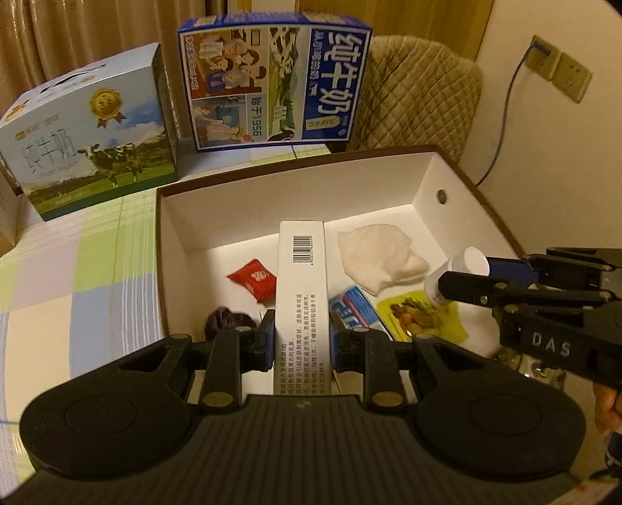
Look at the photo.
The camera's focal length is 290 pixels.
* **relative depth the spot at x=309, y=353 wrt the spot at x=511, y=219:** -19.8 inches
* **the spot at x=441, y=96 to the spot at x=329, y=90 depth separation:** 5.5 inches
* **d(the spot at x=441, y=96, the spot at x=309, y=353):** 26.1 inches
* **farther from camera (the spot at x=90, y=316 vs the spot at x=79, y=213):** The spot at x=79, y=213
